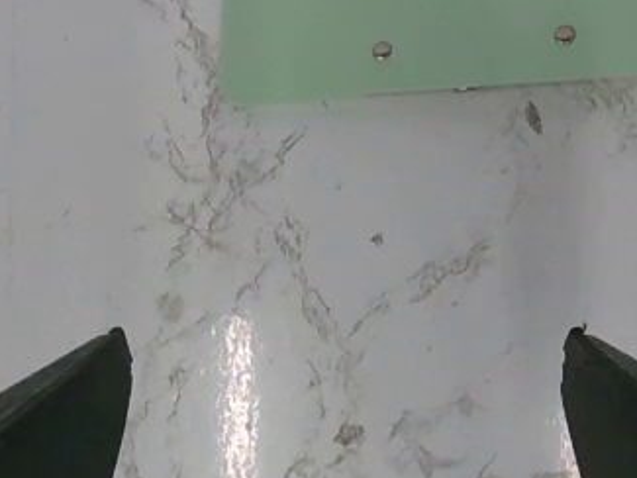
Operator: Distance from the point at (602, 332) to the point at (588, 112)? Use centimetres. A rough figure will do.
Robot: 9
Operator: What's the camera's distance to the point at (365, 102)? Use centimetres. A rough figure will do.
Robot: 33
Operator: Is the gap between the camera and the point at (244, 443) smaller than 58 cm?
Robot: Yes
